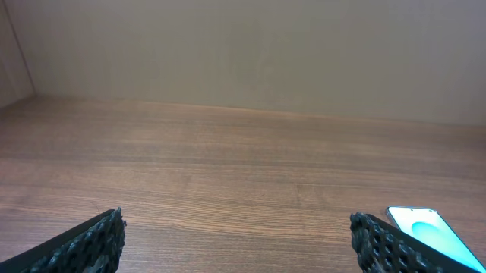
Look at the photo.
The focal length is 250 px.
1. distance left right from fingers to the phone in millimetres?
Right: 236 mm.
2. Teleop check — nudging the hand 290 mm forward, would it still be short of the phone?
No.
